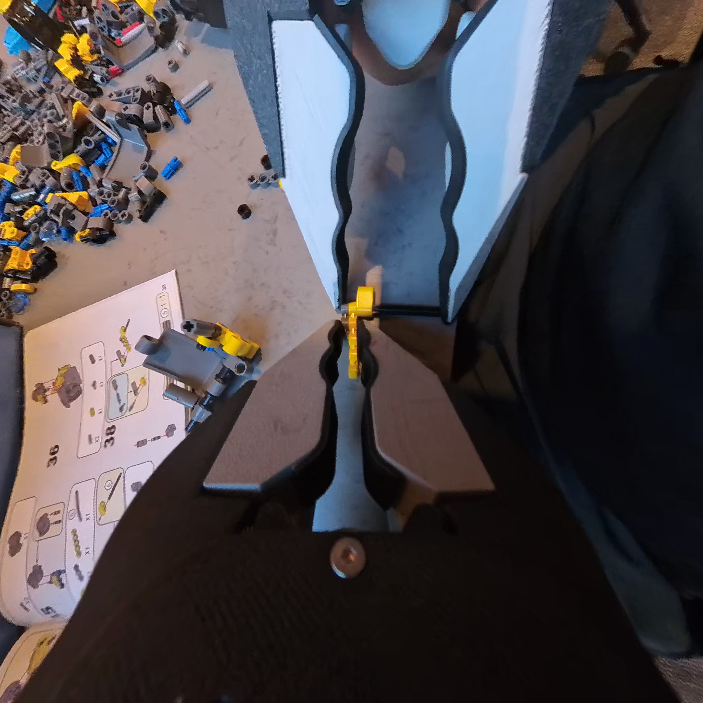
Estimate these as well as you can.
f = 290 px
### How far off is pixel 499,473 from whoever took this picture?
6.7 cm.

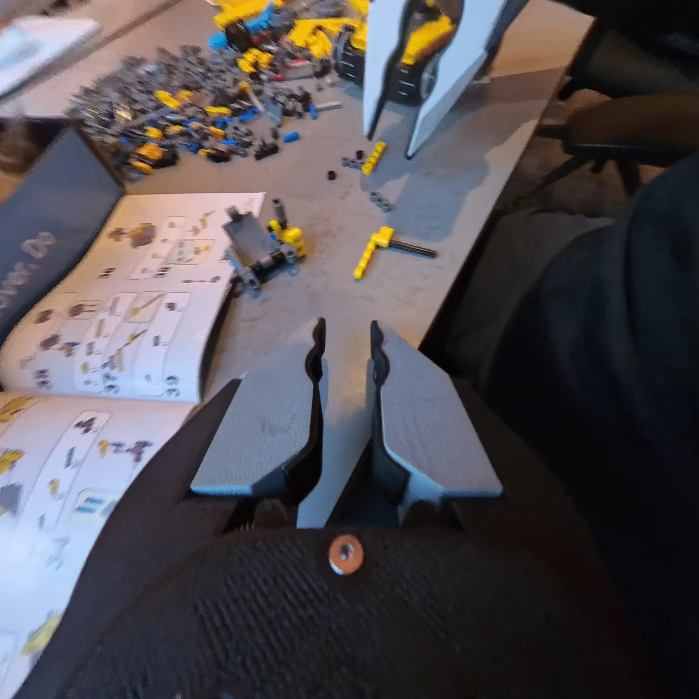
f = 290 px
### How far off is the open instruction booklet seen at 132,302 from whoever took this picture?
19.3 cm.

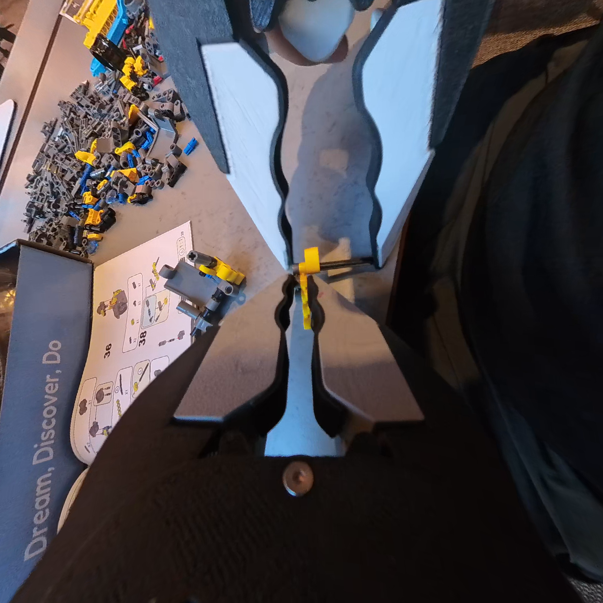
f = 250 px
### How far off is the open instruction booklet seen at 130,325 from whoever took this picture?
22.0 cm.

